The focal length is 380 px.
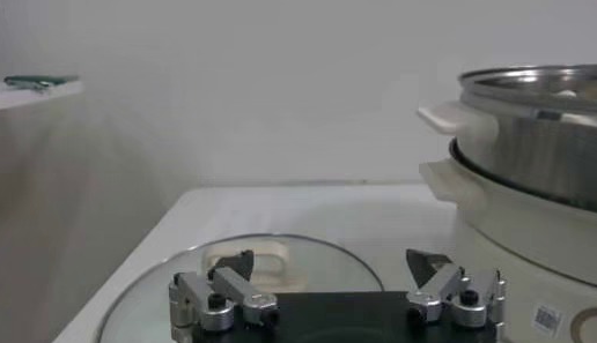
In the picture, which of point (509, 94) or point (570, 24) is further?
point (570, 24)

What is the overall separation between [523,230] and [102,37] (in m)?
0.681

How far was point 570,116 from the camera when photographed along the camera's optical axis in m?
0.235

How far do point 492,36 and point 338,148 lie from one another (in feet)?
1.028

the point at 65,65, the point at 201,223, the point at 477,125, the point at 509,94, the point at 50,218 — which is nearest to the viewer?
the point at 509,94

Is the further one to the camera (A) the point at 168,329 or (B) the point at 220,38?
(B) the point at 220,38

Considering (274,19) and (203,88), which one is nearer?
(274,19)

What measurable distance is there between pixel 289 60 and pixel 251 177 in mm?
224

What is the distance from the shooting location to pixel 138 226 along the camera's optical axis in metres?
0.771

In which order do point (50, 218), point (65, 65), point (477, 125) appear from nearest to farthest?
point (477, 125) < point (65, 65) < point (50, 218)

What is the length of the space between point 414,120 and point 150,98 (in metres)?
0.468

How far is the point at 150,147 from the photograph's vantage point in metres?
0.712

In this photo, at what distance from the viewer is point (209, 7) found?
0.621 meters

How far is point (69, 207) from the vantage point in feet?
2.517

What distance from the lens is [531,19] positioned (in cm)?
59.0

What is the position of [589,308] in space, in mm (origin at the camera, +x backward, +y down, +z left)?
(-256, 96, -203)

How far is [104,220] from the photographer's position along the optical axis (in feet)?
2.532

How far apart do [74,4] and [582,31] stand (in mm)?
833

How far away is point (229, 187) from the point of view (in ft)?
2.353

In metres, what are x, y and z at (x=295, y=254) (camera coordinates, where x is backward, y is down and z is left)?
(-0.483, 0.105, 0.003)

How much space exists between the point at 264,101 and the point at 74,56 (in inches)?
13.28

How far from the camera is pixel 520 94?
26.3 cm

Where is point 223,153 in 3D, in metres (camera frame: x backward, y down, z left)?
(-0.706, -0.034, 0.137)
